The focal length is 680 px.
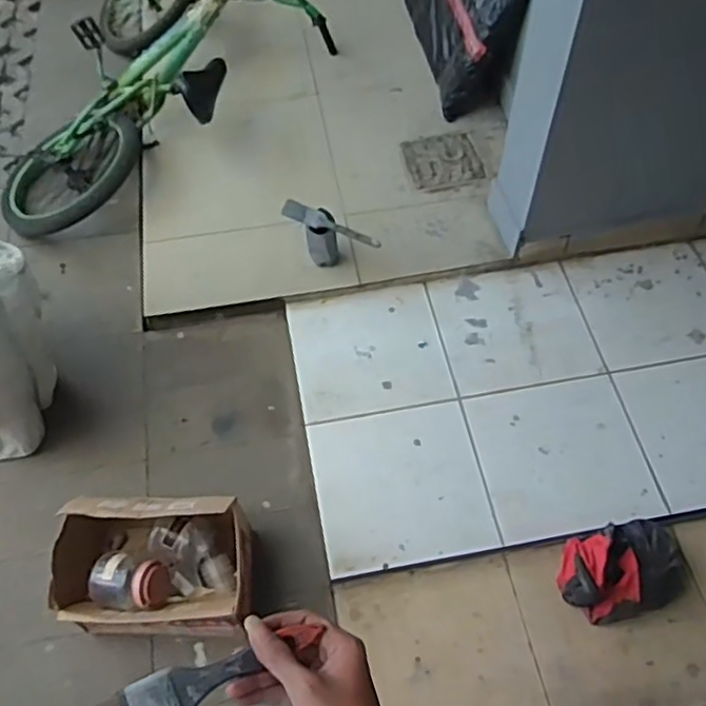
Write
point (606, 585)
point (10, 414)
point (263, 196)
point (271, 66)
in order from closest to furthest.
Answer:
point (606, 585) → point (10, 414) → point (263, 196) → point (271, 66)

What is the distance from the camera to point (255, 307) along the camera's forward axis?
80.16 inches

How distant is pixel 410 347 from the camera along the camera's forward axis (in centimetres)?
190.0

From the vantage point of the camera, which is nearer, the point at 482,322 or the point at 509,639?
the point at 509,639

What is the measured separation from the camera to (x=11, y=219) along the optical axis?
2.278 m

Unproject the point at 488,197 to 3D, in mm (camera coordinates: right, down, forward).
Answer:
(425, -483, 2197)

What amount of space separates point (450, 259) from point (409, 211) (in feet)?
0.830

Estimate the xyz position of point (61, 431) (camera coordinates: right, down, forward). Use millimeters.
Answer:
(-781, 213, 1835)

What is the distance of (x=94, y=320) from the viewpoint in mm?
2029

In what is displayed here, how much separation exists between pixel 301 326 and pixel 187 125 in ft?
3.072

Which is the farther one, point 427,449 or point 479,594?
point 427,449

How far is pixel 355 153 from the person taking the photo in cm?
242.2

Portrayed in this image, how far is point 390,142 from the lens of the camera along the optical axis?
7.982 feet

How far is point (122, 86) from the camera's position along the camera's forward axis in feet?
8.094

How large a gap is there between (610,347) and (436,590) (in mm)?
840

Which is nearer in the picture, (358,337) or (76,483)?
(76,483)

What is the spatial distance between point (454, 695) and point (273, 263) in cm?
130.3

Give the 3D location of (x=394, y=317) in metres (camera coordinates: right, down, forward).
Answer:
(0.119, -0.098, 1.972)

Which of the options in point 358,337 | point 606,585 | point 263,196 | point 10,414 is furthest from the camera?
point 263,196

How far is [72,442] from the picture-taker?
1.818 metres

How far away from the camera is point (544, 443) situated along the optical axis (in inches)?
68.47

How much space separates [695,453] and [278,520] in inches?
41.59

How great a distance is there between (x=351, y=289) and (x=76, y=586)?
108.6 cm
